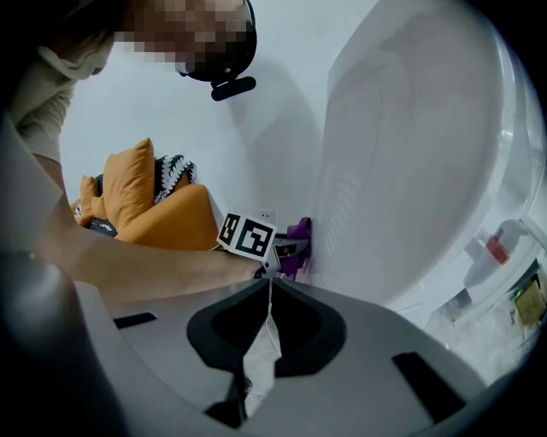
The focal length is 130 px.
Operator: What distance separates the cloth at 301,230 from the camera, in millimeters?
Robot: Roughly 302 mm from the viewpoint.
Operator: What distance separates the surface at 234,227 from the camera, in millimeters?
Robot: Roughly 187 mm from the viewpoint.
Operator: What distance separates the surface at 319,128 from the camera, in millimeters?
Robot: Roughly 304 mm from the viewpoint.
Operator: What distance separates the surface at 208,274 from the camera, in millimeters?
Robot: Roughly 165 mm from the viewpoint.
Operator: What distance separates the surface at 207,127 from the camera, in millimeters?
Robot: Roughly 346 mm from the viewpoint.
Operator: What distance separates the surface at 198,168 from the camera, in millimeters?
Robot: Roughly 436 mm from the viewpoint.
